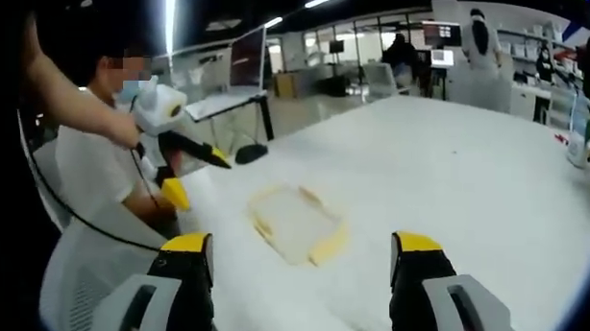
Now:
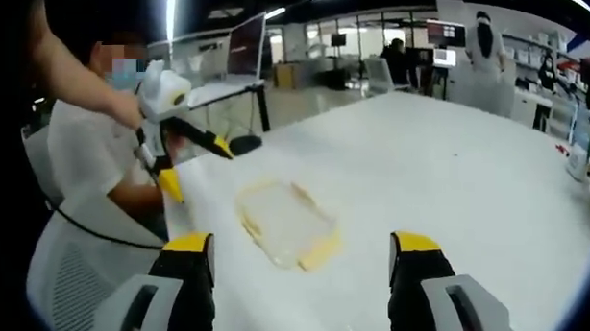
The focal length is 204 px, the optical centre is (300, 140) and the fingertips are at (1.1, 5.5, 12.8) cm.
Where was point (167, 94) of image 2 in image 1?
[164, 107]
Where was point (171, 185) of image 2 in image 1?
[176, 193]
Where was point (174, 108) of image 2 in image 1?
[172, 121]
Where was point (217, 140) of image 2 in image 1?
[215, 151]
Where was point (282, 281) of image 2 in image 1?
[293, 276]
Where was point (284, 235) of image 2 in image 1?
[294, 234]
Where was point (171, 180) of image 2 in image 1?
[176, 189]
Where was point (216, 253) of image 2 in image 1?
[215, 253]
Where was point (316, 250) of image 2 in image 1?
[324, 246]
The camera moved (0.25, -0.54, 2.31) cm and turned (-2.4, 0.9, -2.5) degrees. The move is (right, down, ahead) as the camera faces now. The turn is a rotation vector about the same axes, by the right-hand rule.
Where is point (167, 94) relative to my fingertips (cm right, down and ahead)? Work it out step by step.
Match in image 1: (164, 107)
Lens distortion: too large to triangulate
Estimated depth ≈ 24.4 cm
Right of the camera ≈ -19.2 cm
Down from the camera ≈ -6.6 cm
Offset = (right, down, depth) - fingertips = (-19.2, -6.6, 24.4) - (1.1, 5.5, 12.8) = (-20.3, -12.1, 11.6) cm
Between the fingers? no
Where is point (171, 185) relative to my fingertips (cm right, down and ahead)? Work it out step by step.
Match in image 1: (176, 193)
Lens distortion: too large to triangulate
Estimated depth ≈ 23.1 cm
Right of the camera ≈ -17.4 cm
Down from the camera ≈ 6.2 cm
Offset = (right, down, depth) - fingertips = (-17.4, 6.2, 23.1) - (1.1, 5.5, 12.8) = (-18.5, 0.7, 10.3) cm
Between the fingers? no
